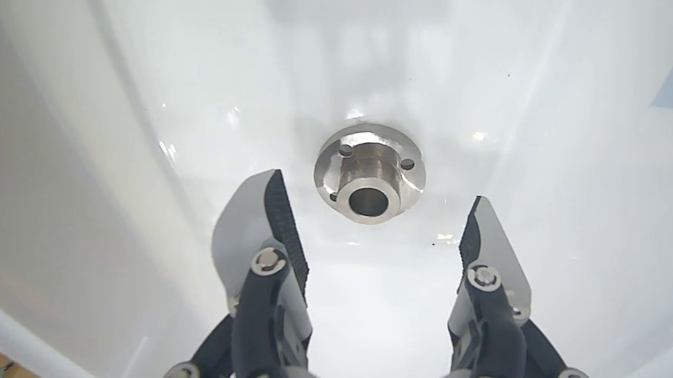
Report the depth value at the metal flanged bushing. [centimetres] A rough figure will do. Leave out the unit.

13

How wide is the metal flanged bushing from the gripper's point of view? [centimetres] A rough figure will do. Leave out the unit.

5

